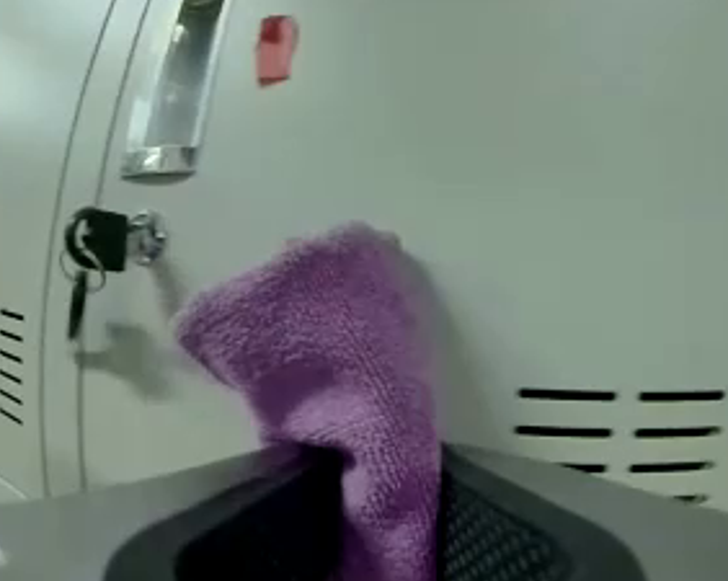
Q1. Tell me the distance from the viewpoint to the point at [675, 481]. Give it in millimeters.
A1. 98 mm or so.

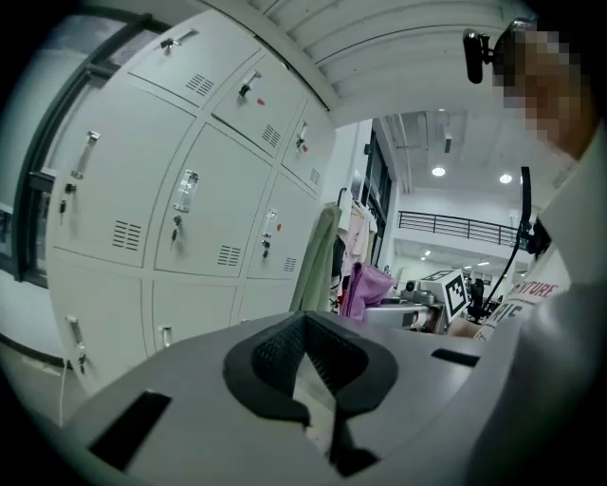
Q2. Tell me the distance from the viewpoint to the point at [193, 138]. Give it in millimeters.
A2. 276 mm or so.

